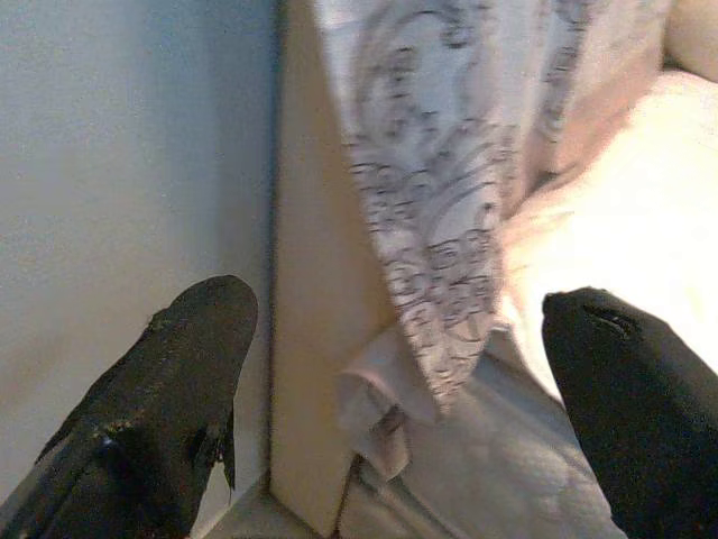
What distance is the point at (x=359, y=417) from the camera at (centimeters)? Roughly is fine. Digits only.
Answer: 46
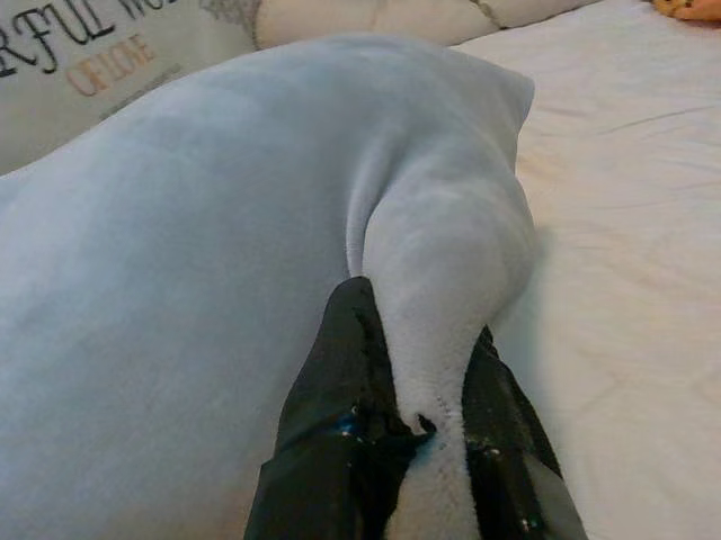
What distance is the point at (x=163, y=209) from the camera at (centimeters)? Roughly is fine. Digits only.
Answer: 10
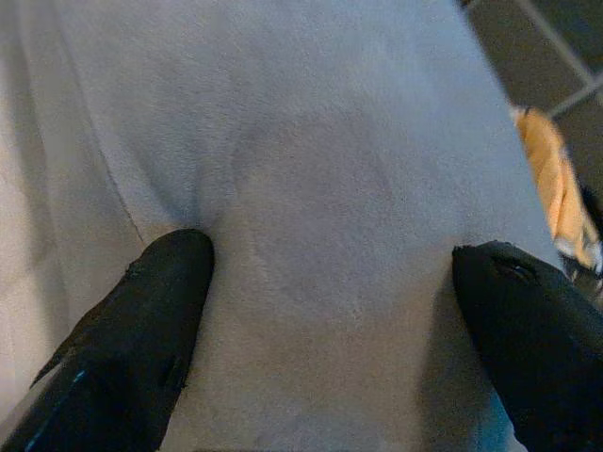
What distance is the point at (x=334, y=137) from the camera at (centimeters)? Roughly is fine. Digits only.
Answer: 10
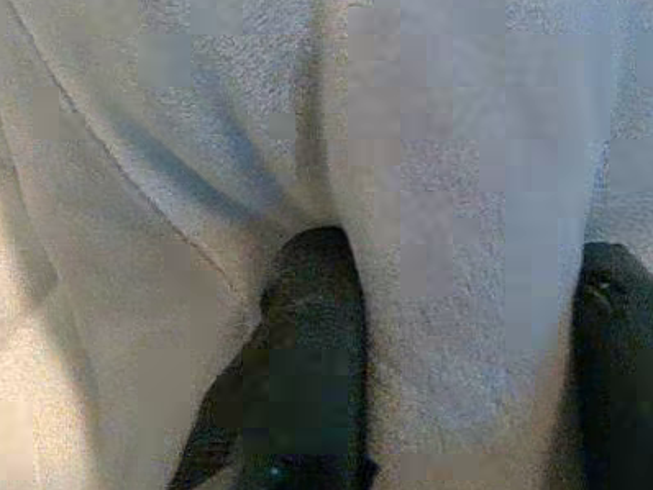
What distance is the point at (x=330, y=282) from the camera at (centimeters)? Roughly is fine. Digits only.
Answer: 8
